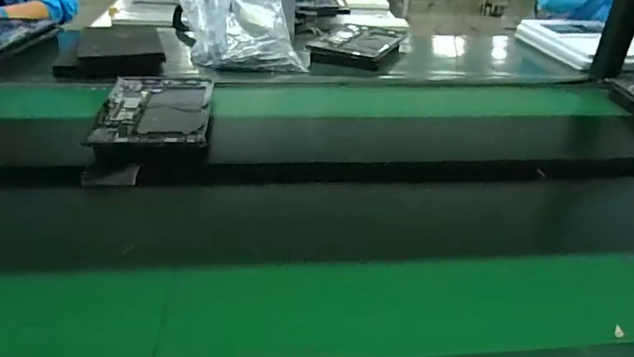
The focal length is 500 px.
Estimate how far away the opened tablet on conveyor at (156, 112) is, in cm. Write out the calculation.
Edges: (97, 113), (210, 113)
True span ≈ 18.2 cm
Span in pixels = 210 - 97 = 113 px
Depth = focal length · true span / span in pixels = 500 · 18.2 / 113 = 80.5 cm
